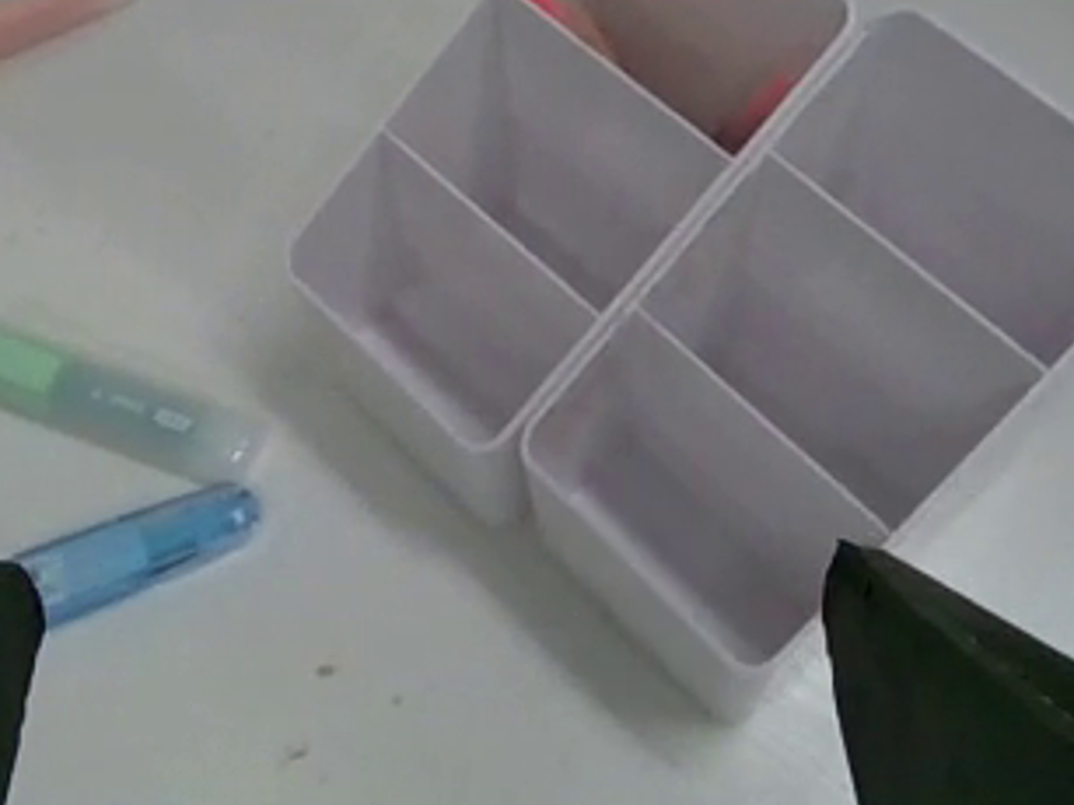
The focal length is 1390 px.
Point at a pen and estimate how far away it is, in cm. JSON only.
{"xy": [99, 568], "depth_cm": 44.1}
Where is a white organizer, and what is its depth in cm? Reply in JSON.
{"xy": [589, 344], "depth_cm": 37.7}
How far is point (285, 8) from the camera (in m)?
0.548
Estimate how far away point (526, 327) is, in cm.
42.3
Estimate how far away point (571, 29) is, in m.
0.415
